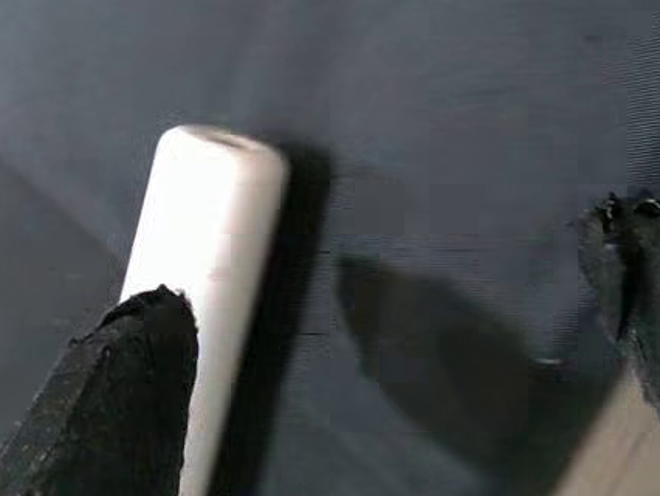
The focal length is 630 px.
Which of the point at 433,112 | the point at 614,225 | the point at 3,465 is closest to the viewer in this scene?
the point at 3,465

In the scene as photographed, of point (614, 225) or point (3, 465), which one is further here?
point (614, 225)

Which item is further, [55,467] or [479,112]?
[479,112]

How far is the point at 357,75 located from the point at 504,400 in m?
0.079

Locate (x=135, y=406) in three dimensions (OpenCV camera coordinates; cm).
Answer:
(-2.4, 1.9, 7.8)

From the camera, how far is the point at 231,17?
15.7 centimetres

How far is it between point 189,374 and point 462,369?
6.7 centimetres

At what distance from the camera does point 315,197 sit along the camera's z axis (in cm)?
15.3

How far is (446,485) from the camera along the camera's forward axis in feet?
0.473

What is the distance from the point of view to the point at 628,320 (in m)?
0.094

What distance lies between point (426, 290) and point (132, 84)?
0.104 m

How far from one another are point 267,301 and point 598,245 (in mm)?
89

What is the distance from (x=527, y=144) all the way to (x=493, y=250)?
2.3 centimetres

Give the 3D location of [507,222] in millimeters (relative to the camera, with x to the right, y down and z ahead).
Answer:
(36, -5, 128)

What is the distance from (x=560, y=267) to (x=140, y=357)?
8.2 cm

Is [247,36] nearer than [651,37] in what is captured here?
No

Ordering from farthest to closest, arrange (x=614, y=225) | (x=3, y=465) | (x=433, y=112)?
(x=433, y=112), (x=614, y=225), (x=3, y=465)

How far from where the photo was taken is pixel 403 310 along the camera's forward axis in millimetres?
144

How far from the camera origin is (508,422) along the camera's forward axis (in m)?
0.134

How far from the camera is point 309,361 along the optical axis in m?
0.159

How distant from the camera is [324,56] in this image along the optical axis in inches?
5.76

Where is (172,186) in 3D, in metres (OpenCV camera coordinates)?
(-0.036, -0.014, 0.143)

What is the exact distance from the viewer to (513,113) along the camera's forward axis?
0.409 feet
